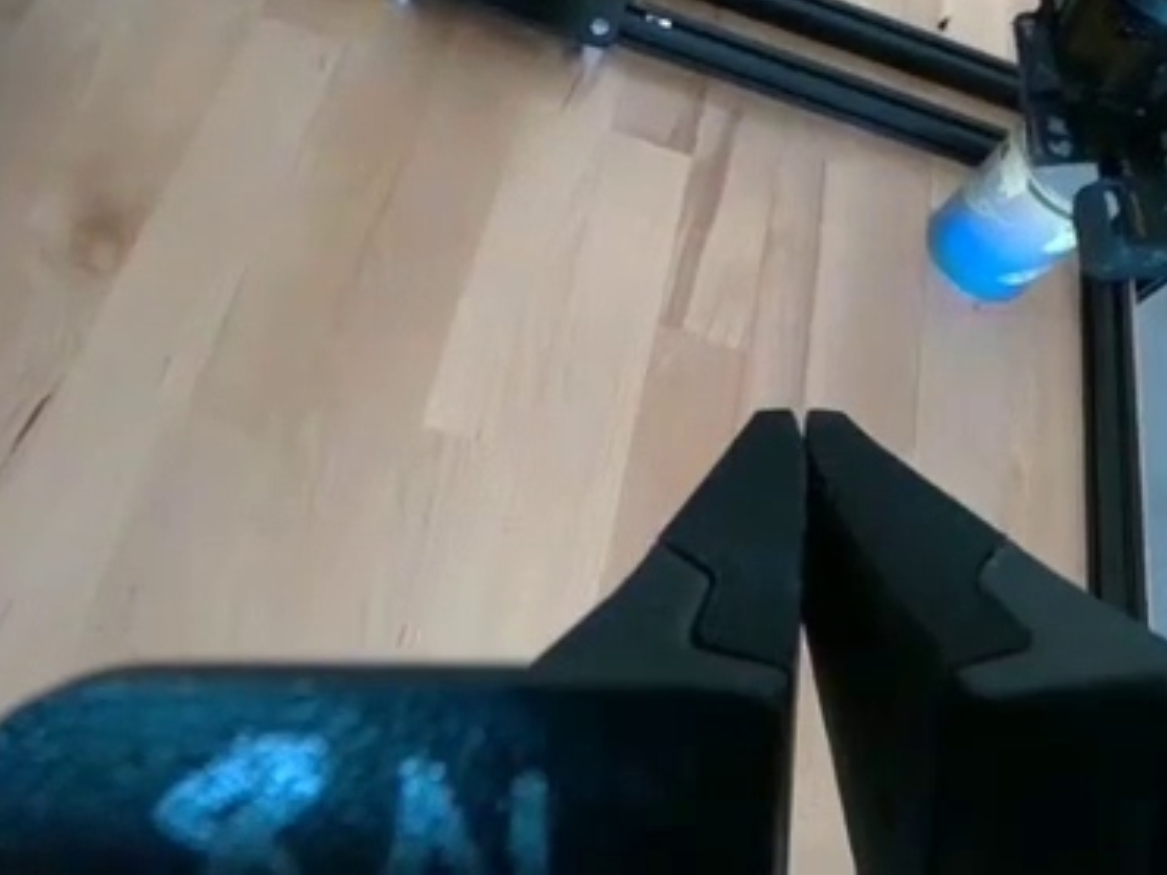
- Would the blue-sided can @ [999, 230] make it through a 14 cm-wide passage? Reply YES or NO.
- YES
